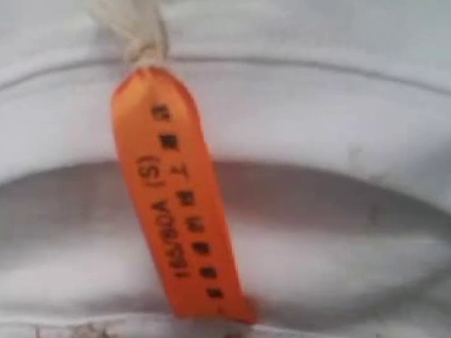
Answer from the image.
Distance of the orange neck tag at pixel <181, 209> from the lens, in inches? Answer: From the viewpoint of this photo, the orange neck tag at pixel <181, 209> is 4.2in away.
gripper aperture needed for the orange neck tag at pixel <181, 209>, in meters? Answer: The true width of the orange neck tag at pixel <181, 209> is 0.015m.
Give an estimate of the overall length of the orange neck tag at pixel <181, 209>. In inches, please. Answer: Along its longest axis, the orange neck tag at pixel <181, 209> measures 1.8in.
